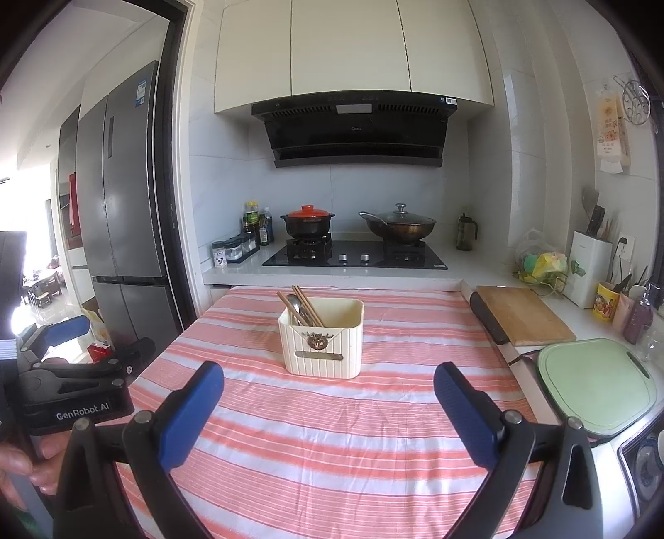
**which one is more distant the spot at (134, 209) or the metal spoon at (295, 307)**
the spot at (134, 209)

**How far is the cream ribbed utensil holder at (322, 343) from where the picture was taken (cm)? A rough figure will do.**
48 centimetres

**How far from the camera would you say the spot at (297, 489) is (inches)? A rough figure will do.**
11 inches

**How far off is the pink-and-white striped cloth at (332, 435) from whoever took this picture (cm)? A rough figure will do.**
38 centimetres

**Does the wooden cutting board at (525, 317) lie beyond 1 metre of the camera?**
no

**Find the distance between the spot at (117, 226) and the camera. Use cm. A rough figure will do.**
93 centimetres

